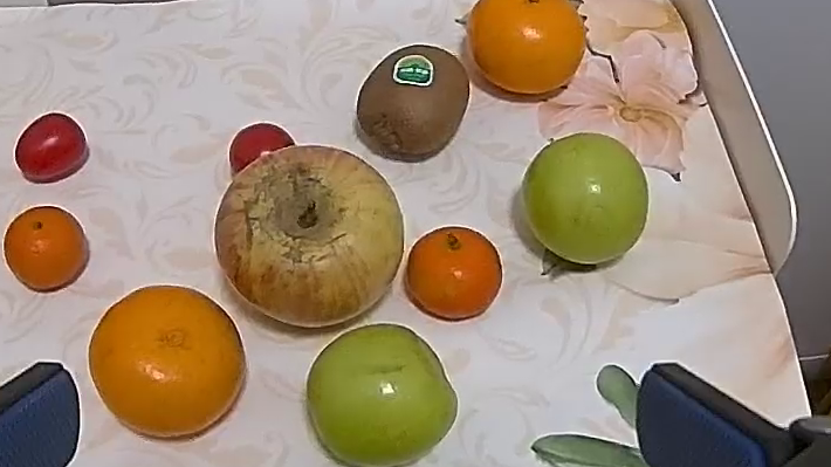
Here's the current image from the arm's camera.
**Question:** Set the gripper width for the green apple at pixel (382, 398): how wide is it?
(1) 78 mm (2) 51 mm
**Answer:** (2) 51 mm

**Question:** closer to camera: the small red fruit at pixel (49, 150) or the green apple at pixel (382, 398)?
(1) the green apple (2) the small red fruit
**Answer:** (1) the green apple

